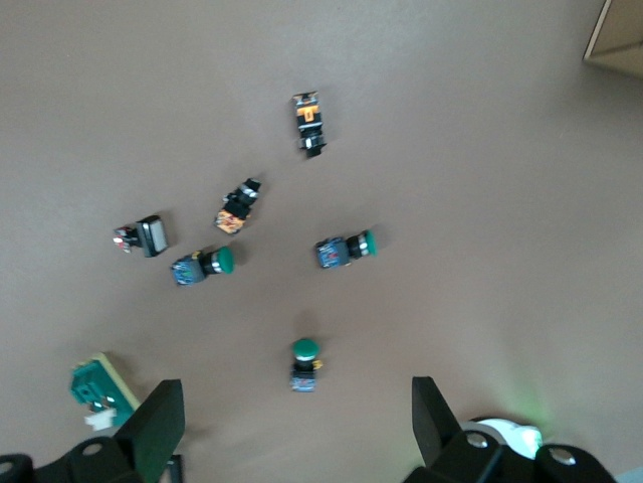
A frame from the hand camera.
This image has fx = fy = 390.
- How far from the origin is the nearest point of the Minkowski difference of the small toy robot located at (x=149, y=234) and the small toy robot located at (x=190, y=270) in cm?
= 2
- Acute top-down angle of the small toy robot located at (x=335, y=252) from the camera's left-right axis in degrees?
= 16
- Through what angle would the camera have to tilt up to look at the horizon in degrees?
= 72
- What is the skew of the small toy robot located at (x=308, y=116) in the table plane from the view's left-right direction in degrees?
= 80
